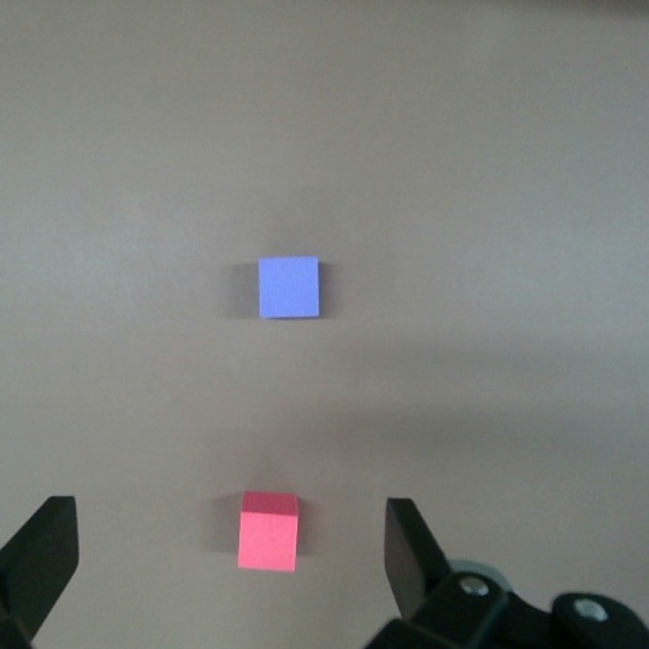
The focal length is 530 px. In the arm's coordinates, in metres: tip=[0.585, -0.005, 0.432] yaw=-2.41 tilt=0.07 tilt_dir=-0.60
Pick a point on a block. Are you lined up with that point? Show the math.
Block: at (269, 514)
Spot straight below the gripper: (262, 378)
Gap right in the image ≈ 0.006 m
Gap up in the image ≈ -0.138 m
Image right, in the arm's axes = (cos(yaw), sin(yaw)) = (cos(-2.41), sin(-2.41)) = (-0.744, -0.668)
Image up, in the arm's axes = (-sin(yaw), cos(yaw)) = (0.668, -0.744)
Move = gap right × image right + gap up × image up = 0.006 × (-0.744, -0.668) + (-0.138) × (0.668, -0.744) = (-0.097, 0.099) m
Target = tip + move = (0.585, -0.005) + (-0.097, 0.099) = (0.488, 0.094) m
Distance to move = √((-0.097)² + 0.099²) = 0.139 m
Lined up (within 0.02 m)? 0.139 ≥ 0.02, so no
